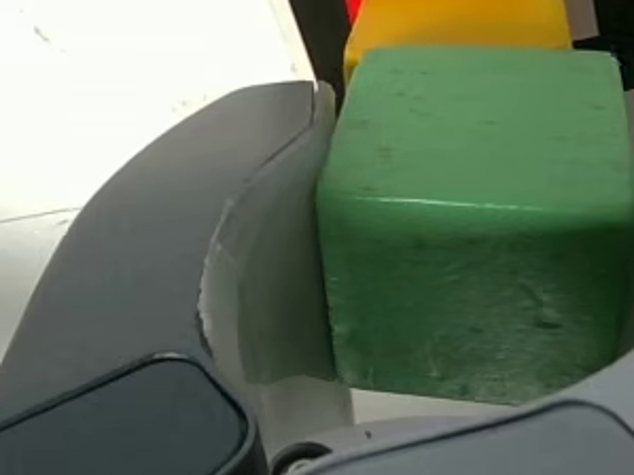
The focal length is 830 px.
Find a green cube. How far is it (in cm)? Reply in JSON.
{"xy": [478, 183], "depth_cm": 10.6}
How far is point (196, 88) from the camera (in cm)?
25.0
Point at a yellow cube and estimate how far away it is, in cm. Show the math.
Pixel: (450, 9)
Opposite edges: (350, 32), (562, 2)
Span in the image = sqrt((562 - 350)**2 + (32 - 2)**2) = 214 px
True span ~ 4.3 cm
Distance = focal length * true span / span in the image = 830 * 4.3 / 214 = 16.7 cm
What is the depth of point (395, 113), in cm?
11.9
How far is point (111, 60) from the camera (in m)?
0.250
